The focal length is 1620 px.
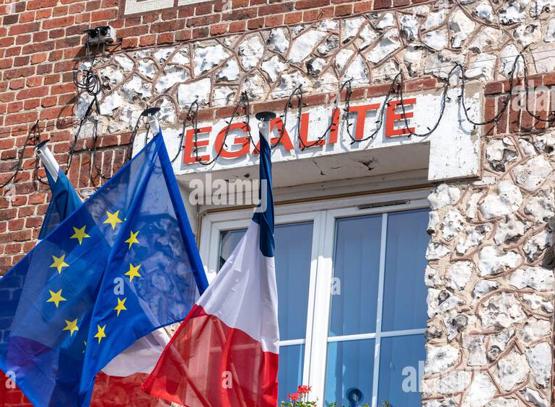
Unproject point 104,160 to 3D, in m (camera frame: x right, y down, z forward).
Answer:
(-1.25, -0.31, 11.61)

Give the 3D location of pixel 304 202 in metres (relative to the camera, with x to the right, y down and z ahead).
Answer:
(0.19, -0.01, 11.37)

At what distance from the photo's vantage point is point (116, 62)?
11.9 m

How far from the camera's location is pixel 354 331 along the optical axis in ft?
35.3

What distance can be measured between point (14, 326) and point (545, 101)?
369cm

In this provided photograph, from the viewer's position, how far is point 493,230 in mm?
10280

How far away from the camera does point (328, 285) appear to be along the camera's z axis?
10.9 metres

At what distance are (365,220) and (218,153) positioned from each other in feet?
3.71

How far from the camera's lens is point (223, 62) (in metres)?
11.6

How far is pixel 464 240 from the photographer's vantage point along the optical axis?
10.3 meters

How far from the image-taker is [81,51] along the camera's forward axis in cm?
1209

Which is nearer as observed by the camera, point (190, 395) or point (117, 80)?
point (190, 395)

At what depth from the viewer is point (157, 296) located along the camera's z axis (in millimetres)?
9803

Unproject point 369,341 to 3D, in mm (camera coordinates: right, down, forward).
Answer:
(608, 908, 10660)

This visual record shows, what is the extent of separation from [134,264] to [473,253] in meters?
2.16

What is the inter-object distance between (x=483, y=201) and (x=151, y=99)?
2679 millimetres

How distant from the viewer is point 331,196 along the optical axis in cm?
1129

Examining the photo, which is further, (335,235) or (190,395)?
(335,235)

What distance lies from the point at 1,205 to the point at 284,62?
7.60 feet

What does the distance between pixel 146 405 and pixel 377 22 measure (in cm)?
325

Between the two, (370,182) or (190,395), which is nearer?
(190,395)
